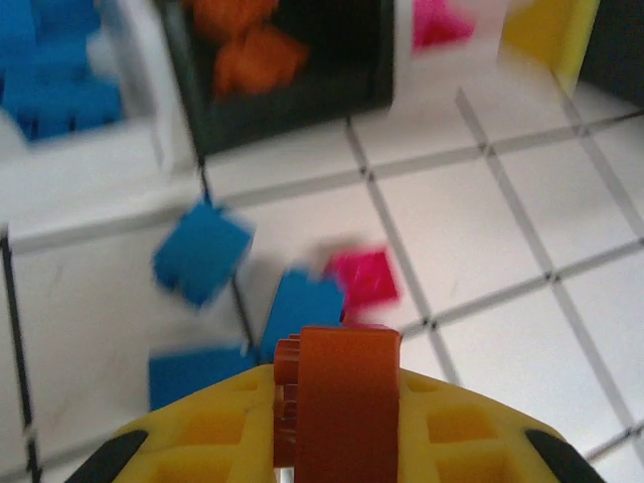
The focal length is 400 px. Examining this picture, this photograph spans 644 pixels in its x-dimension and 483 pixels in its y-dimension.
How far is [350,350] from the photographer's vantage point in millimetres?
66

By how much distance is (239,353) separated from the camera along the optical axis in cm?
17.0

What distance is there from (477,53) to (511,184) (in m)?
0.092

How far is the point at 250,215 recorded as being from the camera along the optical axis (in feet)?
0.743

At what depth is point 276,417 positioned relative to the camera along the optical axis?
0.070m

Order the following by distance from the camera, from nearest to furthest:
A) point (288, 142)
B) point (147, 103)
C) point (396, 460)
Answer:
point (396, 460)
point (147, 103)
point (288, 142)

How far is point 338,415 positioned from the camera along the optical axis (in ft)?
0.200

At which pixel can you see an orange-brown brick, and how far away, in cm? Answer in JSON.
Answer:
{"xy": [347, 386], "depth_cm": 6.3}

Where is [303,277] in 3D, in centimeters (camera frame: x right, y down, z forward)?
(-0.8, 1.6, 18.9)

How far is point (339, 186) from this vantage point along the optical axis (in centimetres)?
24.7

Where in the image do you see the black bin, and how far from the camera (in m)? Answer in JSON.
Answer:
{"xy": [293, 106], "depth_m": 0.207}

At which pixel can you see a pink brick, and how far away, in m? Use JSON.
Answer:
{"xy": [362, 281], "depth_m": 0.206}

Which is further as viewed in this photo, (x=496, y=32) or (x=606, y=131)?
(x=606, y=131)

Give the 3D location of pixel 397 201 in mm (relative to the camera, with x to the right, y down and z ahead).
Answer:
(50, -27, 254)

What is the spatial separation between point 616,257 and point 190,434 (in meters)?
0.319

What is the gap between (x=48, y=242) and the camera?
19.6 cm

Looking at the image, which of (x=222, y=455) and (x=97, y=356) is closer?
(x=222, y=455)

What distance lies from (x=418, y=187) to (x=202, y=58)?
0.157 meters

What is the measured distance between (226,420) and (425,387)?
0.038 m

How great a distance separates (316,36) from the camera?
259 mm
